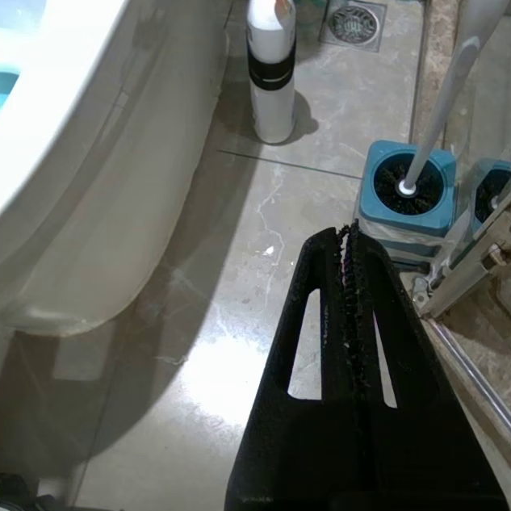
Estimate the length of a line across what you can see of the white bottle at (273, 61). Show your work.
Real span ≈ 5.6 cm
Edge pixels: (248, 61), (294, 62)
Span in pixels = √((294 - 248)² + (62 - 61)²) = 46 px
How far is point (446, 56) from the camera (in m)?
0.793
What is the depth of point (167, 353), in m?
0.691
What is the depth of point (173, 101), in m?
0.671
